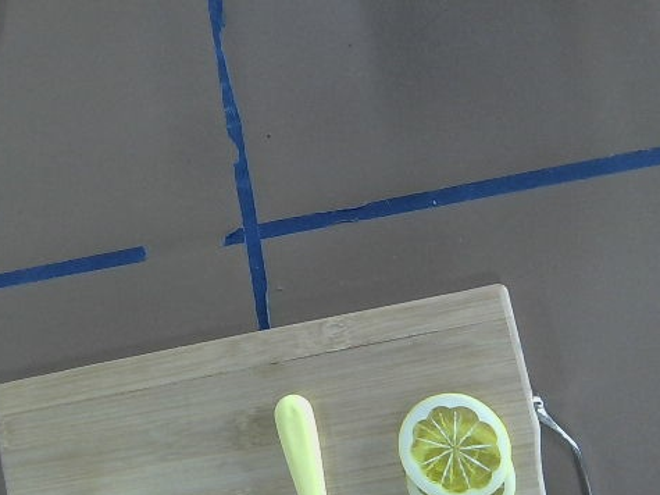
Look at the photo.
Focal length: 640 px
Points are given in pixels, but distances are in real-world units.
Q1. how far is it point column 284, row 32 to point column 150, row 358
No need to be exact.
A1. About 22 cm

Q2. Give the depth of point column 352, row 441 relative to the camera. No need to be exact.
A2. About 37 cm

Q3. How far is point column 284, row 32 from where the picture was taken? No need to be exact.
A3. About 40 cm

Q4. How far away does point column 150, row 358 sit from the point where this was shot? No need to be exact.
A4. About 39 cm

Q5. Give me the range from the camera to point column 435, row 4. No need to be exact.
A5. About 38 cm

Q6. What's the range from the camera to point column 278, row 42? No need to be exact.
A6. About 40 cm

